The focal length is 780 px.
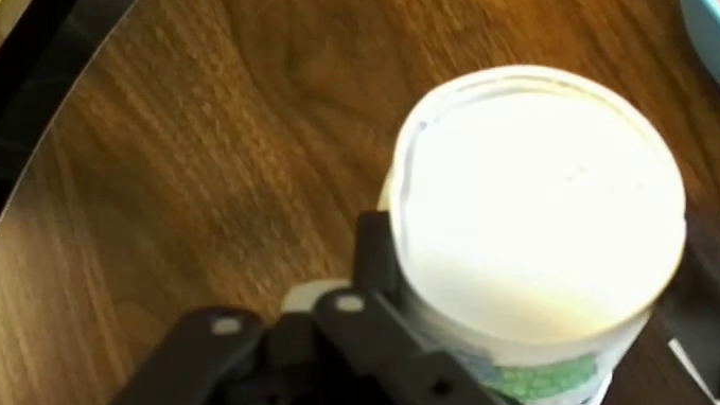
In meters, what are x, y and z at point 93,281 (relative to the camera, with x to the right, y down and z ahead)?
(-0.093, 0.027, 0.276)

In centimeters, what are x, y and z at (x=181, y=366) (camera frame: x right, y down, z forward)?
(-2.4, 2.2, 10.8)

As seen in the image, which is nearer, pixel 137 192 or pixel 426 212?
pixel 426 212

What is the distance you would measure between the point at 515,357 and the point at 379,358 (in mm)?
45

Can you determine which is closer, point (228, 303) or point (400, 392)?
point (400, 392)

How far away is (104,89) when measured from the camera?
30.3 cm

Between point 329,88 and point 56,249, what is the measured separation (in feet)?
0.378

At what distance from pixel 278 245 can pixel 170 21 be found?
0.106 metres

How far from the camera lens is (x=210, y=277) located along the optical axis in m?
0.275

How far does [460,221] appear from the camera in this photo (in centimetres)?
14.9

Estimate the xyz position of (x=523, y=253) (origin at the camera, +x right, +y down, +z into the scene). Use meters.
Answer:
(0.031, 0.010, 0.146)

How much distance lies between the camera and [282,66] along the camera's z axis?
0.305 meters

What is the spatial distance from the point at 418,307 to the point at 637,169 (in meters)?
0.052

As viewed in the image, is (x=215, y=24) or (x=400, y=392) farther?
(x=215, y=24)

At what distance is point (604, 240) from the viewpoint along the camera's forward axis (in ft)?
0.481

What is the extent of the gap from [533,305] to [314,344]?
0.143 feet

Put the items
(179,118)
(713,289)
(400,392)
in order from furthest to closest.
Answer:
(179,118) → (713,289) → (400,392)

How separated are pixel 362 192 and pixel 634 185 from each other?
0.143 m

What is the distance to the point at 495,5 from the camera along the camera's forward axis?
12.27 inches

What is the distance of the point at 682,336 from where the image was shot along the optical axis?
15.2 cm

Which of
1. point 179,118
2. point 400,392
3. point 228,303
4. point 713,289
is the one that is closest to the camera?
point 400,392

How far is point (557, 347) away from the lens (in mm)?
138

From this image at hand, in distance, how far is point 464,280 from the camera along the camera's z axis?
14.3cm
